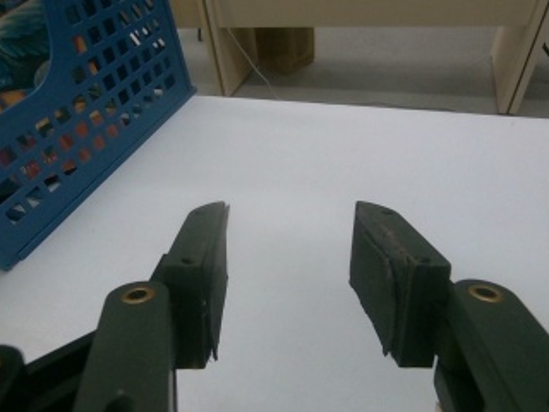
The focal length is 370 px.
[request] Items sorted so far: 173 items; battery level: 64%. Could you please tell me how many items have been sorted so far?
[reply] So far, 173 items have been sorted.
[request] Figure out the depth difference between the spot at (x=290, y=304) and the closer spot at (x=441, y=306)
[reply] 0.142 metres
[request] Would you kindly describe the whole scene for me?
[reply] Two dark gripper fingers reach over a plain white surface. A blue plastic basket with rows of holes stands at the left with some colourful items inside. Beyond the white surface there are pale wooden furniture panels and a grey floor.
[request] Quick one: depth of the spot near (x=40, y=155)?
[reply] 0.256 metres
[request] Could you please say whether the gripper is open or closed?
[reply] It is open.
[request] Give the 3D distance separating the spot near (x=40, y=155) and the spot at (x=352, y=93).
[reply] 1.615 metres
[request] What distance is the spot at (x=352, y=93) from the camera at?
[reply] 1.711 metres
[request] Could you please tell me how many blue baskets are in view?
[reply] One blue basket.
